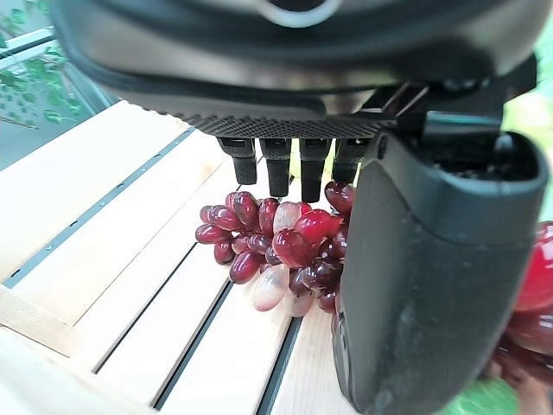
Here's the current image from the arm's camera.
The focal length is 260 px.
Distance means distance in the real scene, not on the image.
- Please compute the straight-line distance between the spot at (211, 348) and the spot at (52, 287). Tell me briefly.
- Roughly 147mm.
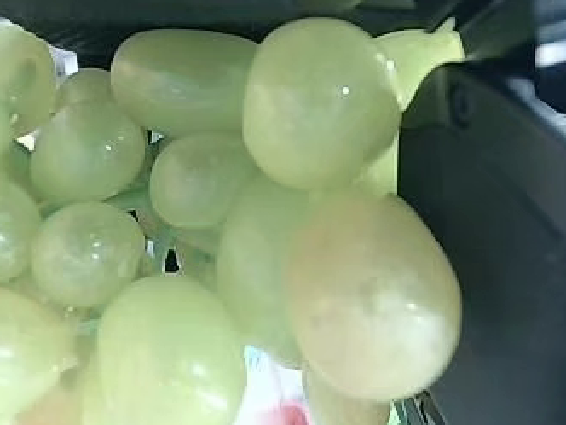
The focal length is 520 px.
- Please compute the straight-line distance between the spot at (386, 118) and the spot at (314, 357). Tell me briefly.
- Roughly 31mm.
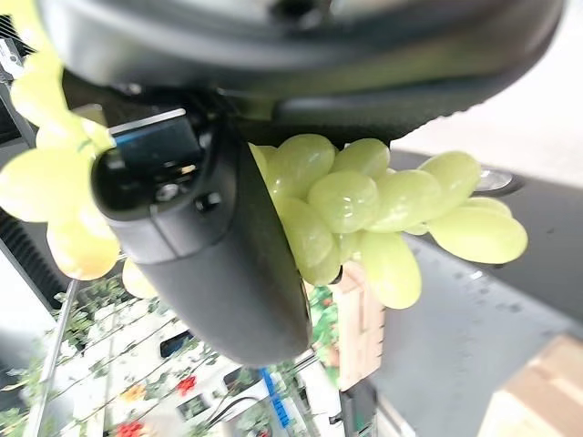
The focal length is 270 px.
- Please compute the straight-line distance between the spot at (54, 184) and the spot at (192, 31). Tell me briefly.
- Roughly 88mm.
